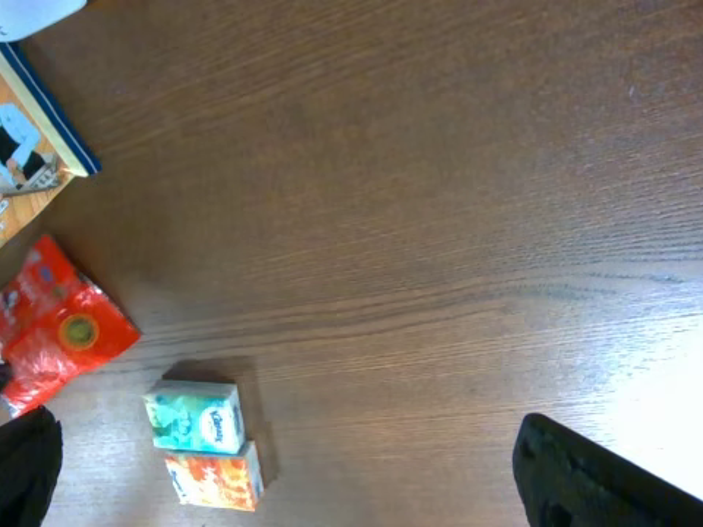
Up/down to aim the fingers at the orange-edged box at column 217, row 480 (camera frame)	down
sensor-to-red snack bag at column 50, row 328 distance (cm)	38.5
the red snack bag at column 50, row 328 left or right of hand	left
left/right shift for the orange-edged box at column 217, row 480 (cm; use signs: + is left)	+5.7
